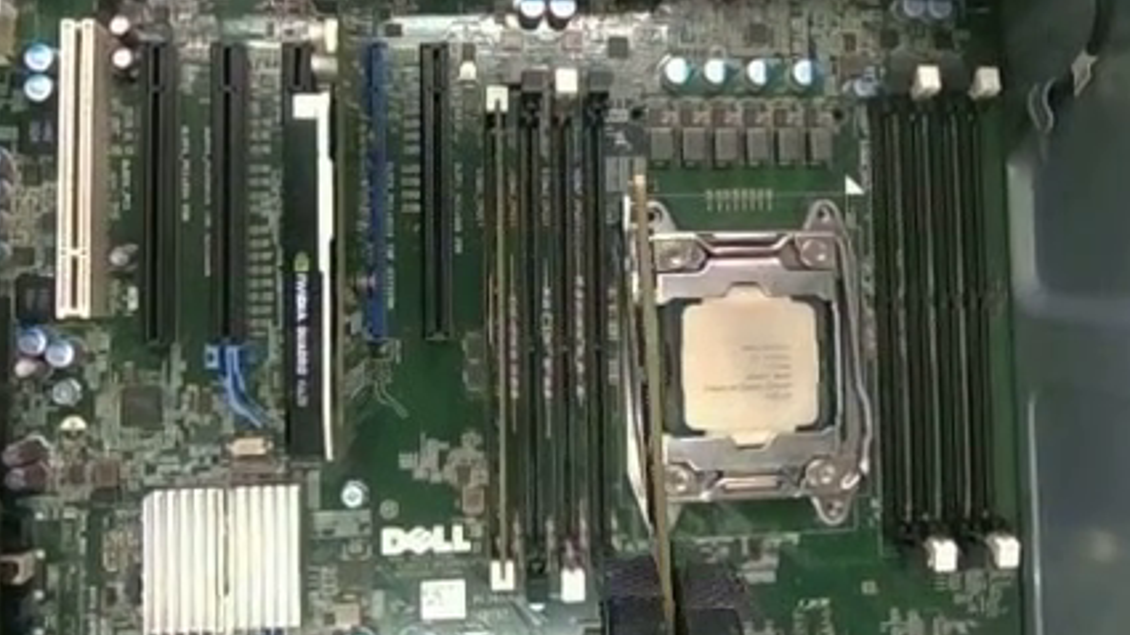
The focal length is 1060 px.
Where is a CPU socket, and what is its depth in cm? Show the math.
Pixel: (761, 410)
Edges: (754, 232), (769, 497)
Size in the image = √((769 − 754)² + (497 − 232)²) = 265 px
Real size ≈ 8.3 cm
Distance = focal length × real size / size in the image = 1060 × 8.3 / 265 = 33.2 cm
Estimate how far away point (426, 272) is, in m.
0.32
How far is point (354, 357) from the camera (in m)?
0.27
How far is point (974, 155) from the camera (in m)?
0.34
